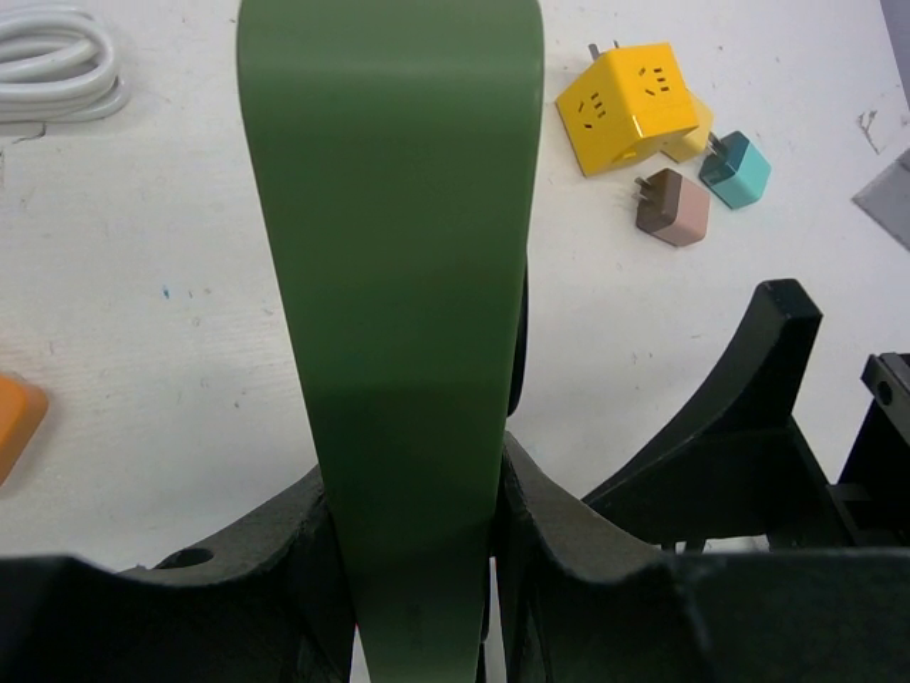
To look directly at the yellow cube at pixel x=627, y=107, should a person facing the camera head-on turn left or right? Left
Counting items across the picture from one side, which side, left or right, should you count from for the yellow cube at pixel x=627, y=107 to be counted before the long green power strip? Right
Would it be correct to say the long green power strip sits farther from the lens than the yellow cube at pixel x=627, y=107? No
